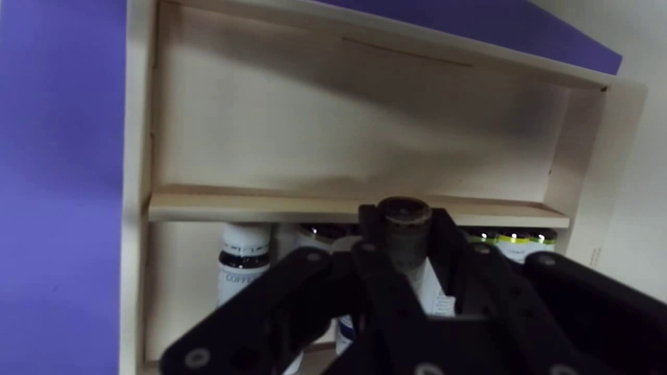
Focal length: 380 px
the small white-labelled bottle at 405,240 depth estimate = 6 inches.
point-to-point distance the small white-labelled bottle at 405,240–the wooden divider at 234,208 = 3 inches.
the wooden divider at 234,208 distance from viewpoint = 7 inches.
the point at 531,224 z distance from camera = 9 inches.
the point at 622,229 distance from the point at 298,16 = 12 inches.
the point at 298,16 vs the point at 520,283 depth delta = 2 inches.
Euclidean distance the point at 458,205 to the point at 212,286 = 6 inches.
